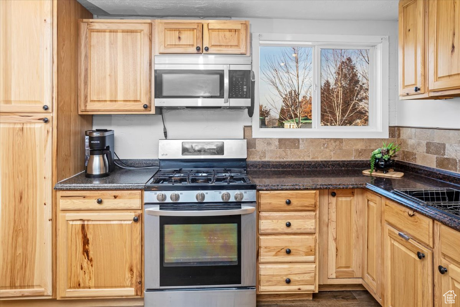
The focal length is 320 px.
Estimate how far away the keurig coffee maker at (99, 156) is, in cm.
242.6
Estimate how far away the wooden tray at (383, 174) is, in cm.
252.1
